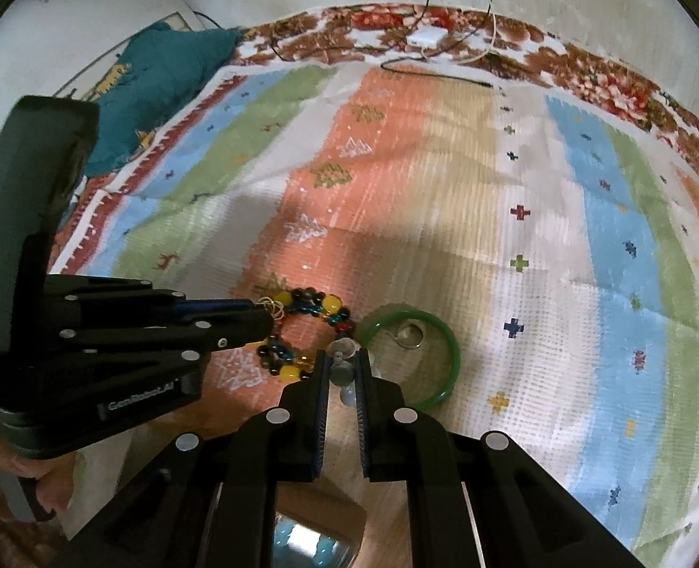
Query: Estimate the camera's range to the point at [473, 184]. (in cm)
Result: 26.5cm from the camera.
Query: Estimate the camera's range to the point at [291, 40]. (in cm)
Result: 55.7cm from the camera.
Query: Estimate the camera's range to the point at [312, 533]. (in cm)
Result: 14.2cm from the camera.
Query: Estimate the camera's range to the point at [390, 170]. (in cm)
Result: 28.4cm from the camera.
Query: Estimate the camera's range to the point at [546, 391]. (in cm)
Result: 16.6cm from the camera.
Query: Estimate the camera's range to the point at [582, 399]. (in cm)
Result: 15.5cm from the camera.
